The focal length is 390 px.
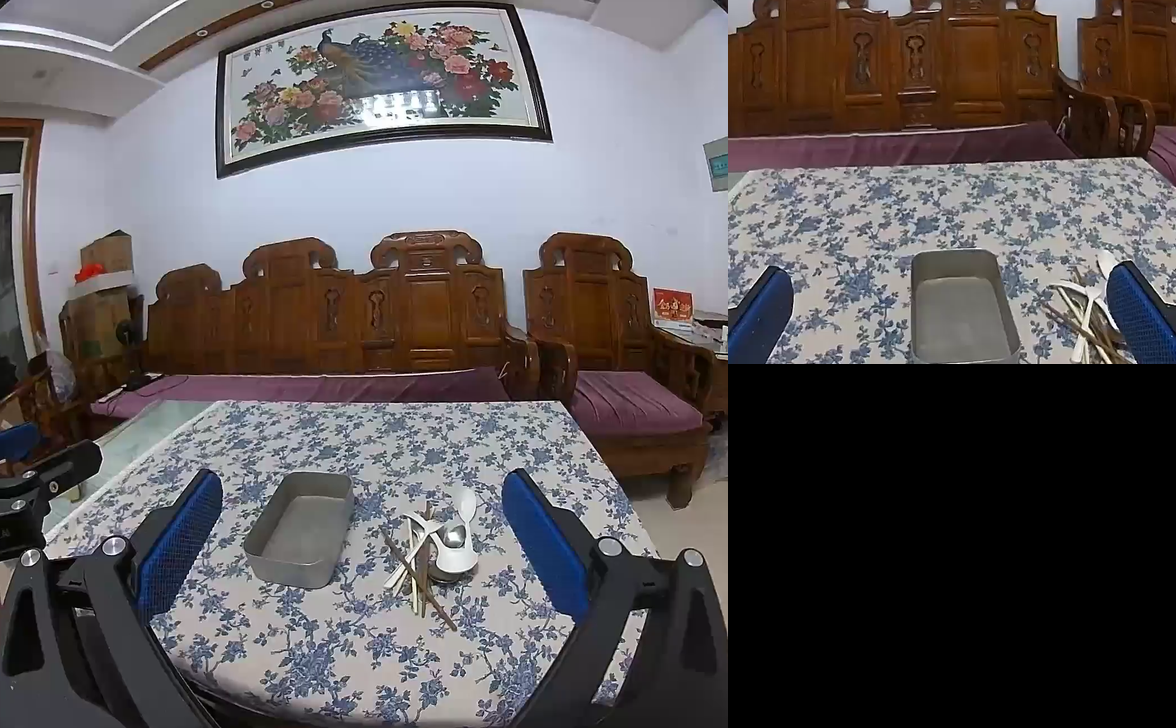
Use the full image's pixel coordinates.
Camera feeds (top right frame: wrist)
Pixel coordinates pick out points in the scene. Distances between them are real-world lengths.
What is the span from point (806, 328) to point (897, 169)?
0.532 metres

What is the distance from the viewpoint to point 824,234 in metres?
0.697

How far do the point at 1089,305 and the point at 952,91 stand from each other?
1.205 m

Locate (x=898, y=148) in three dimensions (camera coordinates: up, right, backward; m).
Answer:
(0.121, -0.193, -1.385)

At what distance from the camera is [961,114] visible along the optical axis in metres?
1.569

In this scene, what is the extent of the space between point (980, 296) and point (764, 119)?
1.386 metres

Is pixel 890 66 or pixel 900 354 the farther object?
pixel 890 66

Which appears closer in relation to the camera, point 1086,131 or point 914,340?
point 914,340

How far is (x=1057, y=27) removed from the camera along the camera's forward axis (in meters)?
1.547

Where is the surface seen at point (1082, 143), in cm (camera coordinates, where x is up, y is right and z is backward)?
(12.5, 43.9, -125.6)

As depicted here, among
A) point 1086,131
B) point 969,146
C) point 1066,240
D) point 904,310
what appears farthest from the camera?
point 969,146

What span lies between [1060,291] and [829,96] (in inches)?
51.41

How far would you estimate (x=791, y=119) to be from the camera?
1.549 m

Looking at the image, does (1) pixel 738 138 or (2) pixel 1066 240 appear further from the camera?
(1) pixel 738 138

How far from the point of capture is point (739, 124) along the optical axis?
1545 millimetres

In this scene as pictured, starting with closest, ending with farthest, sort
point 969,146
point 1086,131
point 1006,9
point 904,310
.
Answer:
point 904,310 → point 1086,131 → point 969,146 → point 1006,9

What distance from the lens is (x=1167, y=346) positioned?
0.078 meters

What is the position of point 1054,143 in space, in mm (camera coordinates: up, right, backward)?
(141, 375, -1395)

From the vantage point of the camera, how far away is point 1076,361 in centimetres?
43.3

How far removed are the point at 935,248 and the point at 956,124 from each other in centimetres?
97.7

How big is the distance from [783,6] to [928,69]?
2.314 ft

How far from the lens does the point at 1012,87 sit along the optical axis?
156.0cm

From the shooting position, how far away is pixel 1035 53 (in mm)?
1537
